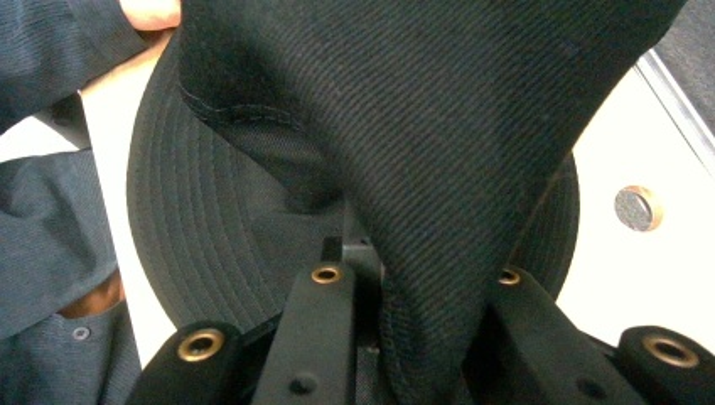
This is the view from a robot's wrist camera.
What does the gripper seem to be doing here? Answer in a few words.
Picking up or moving dark fabric
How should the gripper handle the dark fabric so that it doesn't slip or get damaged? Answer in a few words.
Pinch a fold firmly, lift slowly
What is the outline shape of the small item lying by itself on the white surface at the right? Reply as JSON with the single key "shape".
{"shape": "round"}
What's the range from the camera to the small round metal disc located at <636, 206>?
approx. 377 mm
